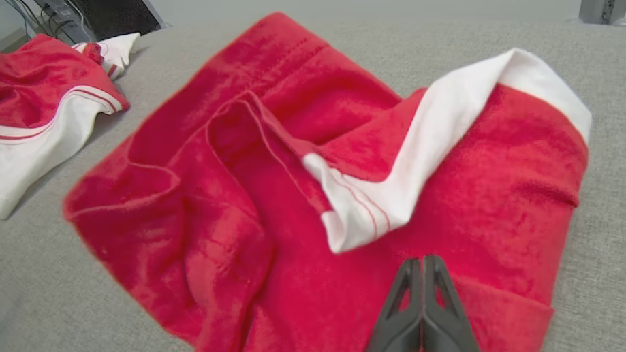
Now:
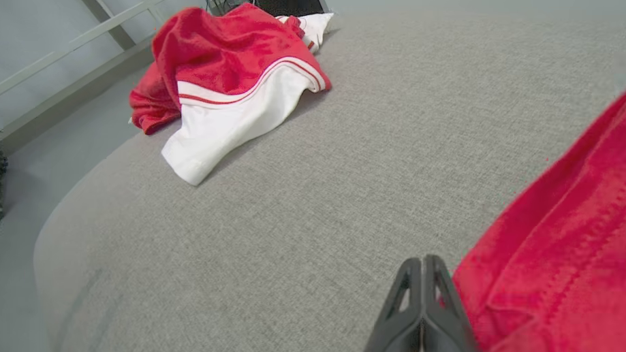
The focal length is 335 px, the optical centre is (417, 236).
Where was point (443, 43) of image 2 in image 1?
hidden
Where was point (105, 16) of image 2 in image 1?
out of view
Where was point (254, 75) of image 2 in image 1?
[53, 106]
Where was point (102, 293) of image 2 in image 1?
out of view
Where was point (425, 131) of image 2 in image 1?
hidden
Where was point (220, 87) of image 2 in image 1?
[19, 122]
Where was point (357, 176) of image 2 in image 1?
hidden
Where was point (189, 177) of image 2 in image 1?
out of view
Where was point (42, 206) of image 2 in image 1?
out of view
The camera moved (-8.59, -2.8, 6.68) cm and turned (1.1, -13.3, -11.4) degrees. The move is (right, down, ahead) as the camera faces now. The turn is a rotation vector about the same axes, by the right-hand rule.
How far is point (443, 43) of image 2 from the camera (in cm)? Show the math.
In image 1: hidden, so can't triangulate
Estimated depth: about 28.9 cm
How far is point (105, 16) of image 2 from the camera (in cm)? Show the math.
In image 1: out of view, so can't triangulate
Estimated depth: about 157.8 cm
